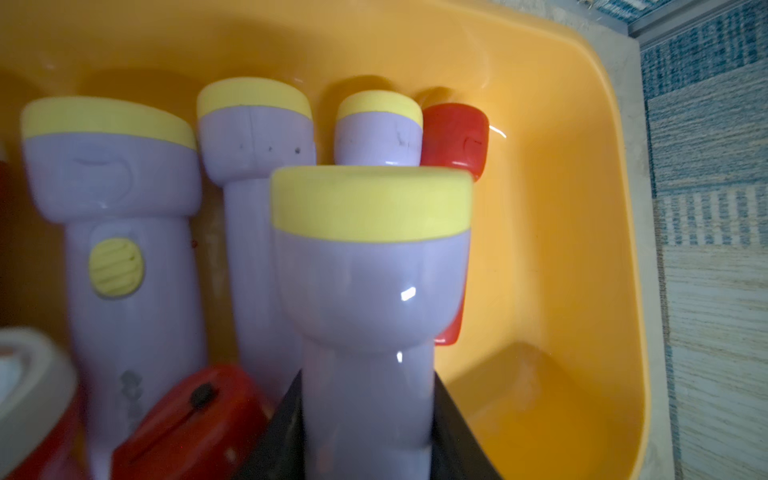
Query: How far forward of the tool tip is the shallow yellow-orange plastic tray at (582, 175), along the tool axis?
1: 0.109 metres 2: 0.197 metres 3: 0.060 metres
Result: 1
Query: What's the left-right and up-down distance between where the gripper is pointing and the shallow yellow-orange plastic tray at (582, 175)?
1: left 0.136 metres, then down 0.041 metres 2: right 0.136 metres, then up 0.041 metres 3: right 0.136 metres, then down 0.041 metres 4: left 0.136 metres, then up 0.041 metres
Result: 2
